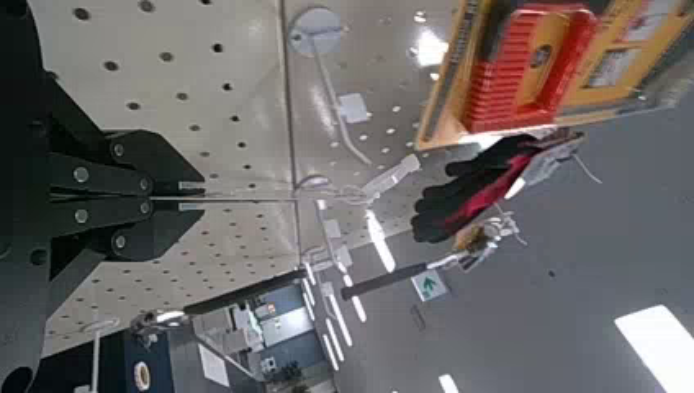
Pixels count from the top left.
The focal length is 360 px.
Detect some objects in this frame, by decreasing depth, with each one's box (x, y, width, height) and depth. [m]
- ceiling light: [615, 306, 79, 87], 1.274 m
- black and red glove: [411, 134, 131, 108], 0.356 m
- ceiling light: [411, 29, 37, 38], 0.277 m
- thin metal rod: [309, 34, 63, 131], 0.275 m
- thin metal rod: [277, 0, 26, 251], 0.216 m

